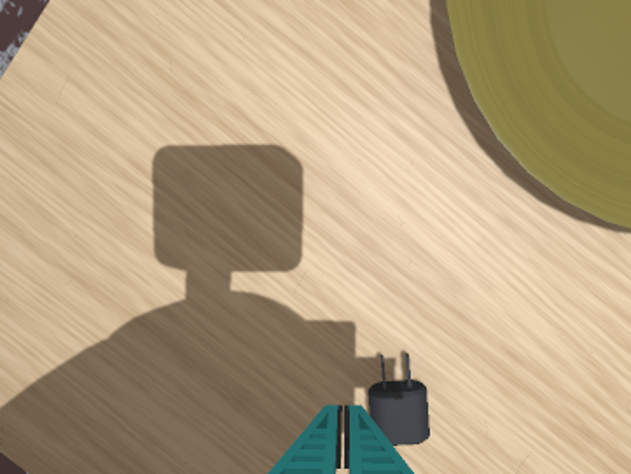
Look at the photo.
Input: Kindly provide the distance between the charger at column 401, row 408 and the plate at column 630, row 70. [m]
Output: Around 0.191 meters
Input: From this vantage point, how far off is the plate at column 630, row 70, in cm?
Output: Around 19.6 centimeters
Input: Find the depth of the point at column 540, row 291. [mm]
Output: Around 212 millimeters
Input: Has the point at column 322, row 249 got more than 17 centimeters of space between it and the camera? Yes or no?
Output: Yes
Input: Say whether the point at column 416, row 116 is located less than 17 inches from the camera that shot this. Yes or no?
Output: Yes
